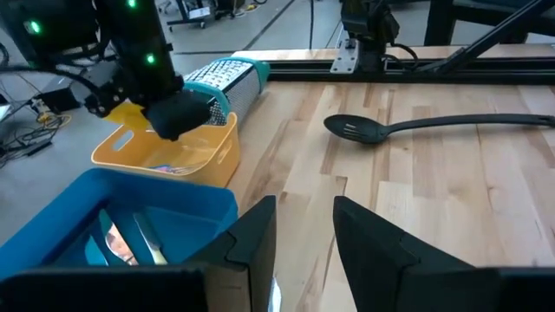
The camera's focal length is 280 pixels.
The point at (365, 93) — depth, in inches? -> 22.3in
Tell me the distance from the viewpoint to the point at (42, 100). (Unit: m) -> 2.642m
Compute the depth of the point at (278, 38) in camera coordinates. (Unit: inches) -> 126.3in
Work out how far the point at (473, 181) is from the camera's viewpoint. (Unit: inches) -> 14.5in
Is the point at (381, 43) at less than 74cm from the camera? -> yes
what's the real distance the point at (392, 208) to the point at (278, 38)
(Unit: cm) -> 319.4cm
